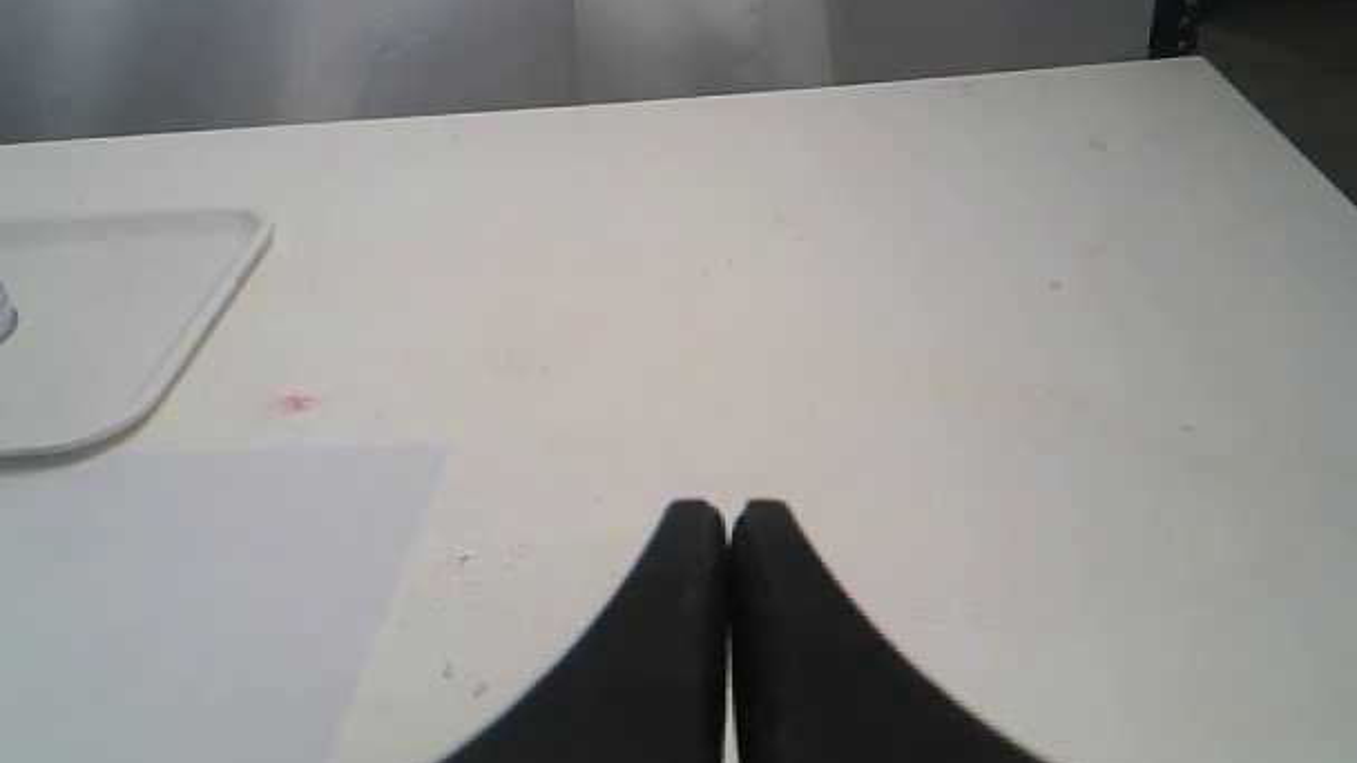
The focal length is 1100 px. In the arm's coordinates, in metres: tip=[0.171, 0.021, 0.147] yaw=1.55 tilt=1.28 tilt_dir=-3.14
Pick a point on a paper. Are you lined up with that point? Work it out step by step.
Paper: pixel (157, 674)
Going straight down, the gripper lands: below the image
Gap right in the image ≈ -0.176 m
Gap up in the image ≈ 0.128 m
Image right, in the arm's axes = (cos(yaw), sin(yaw)) = (cos(1.55), sin(1.55)) = (0.021, 1.000)
Image up, in the arm's axes = (-sin(yaw), cos(yaw)) = (-1.000, 0.021)
Move = gap right × image right + gap up × image up = -0.176 × (0.021, 1.000) + 0.128 × (-1.000, 0.021) = (-0.132, -0.173) m
Target = tip + move = (0.171, 0.021) + (-0.132, -0.173) = (0.039, -0.152) m
Length of the move = √((-0.132)² + (-0.173)²) = 0.218 m
Lined up (within 0.02 m)? 0.218 ≥ 0.02, so no
